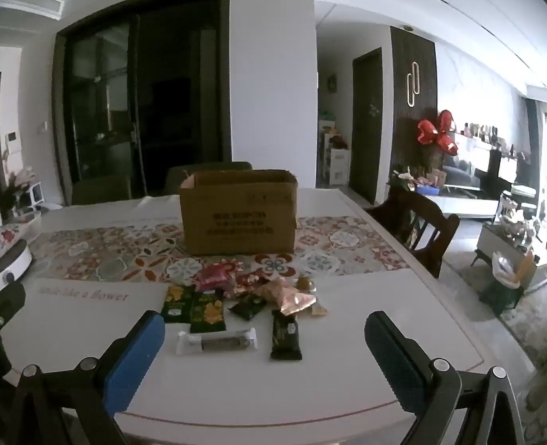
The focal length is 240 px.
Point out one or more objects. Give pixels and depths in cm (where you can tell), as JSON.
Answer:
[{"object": "clear-wrapped bar", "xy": [218, 341]}, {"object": "open cardboard box", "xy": [238, 212], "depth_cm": 47.1}, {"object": "white table", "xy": [360, 363], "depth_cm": 26.2}, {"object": "dark bar", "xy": [286, 335], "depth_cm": 30.2}, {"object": "patterned tile-print runner", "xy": [103, 256], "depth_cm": 49.7}, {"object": "wooden chair", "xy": [420, 224]}]

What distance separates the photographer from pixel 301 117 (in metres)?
1.583

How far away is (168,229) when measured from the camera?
2.102ft

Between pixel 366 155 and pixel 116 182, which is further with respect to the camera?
pixel 366 155

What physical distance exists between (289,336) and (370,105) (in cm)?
339.1

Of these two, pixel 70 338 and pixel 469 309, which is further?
pixel 469 309

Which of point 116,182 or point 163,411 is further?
point 116,182

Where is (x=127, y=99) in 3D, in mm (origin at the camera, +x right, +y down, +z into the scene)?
(-1105, -971, 1464)

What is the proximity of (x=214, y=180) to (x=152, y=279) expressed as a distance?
279 mm

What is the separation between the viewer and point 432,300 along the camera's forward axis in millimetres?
359

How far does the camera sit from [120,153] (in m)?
1.631

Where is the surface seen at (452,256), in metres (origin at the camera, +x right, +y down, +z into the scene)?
(1.773, 0.296, 1.928)

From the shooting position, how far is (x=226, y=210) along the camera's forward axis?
1.532 feet

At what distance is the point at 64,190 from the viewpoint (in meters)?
1.548

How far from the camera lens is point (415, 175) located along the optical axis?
243.0cm

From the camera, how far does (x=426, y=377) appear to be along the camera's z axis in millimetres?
55

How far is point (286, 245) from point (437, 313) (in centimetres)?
33.1

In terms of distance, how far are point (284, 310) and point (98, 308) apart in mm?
328
